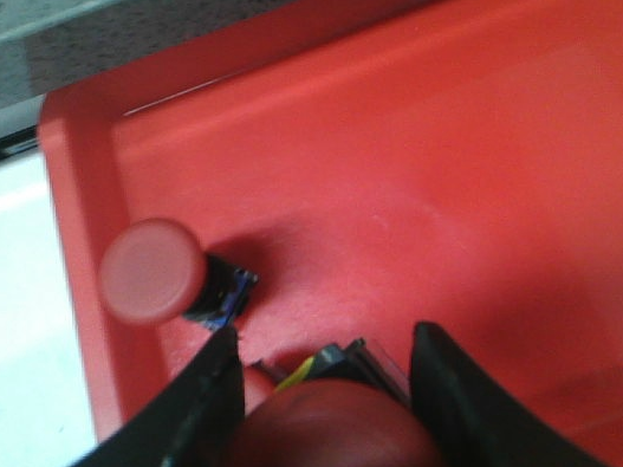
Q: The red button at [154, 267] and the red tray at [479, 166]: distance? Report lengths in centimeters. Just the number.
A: 15.9
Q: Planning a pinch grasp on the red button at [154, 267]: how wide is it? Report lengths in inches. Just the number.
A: 1.5
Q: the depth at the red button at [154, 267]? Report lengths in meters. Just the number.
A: 0.209
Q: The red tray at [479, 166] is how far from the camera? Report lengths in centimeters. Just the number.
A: 28.0
